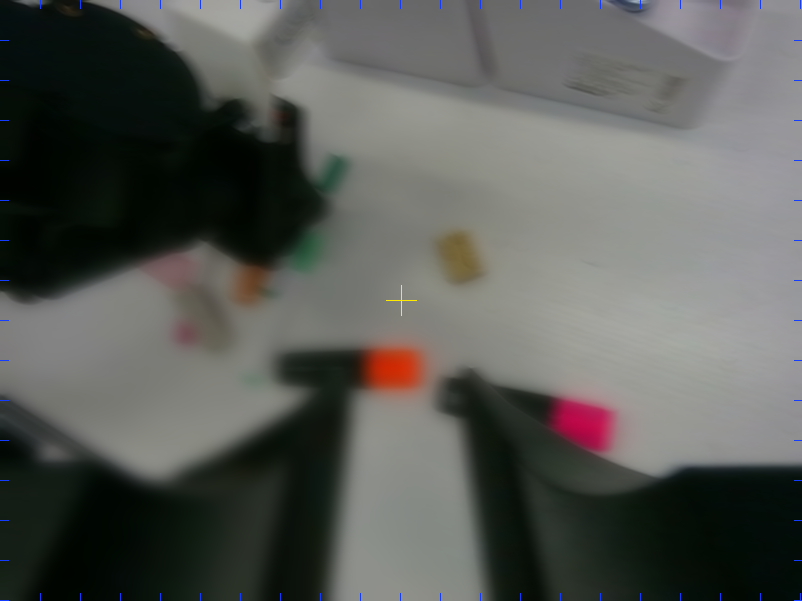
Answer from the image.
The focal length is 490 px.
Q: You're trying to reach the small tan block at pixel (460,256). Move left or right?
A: right
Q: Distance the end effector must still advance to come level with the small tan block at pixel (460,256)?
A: 15.9 cm
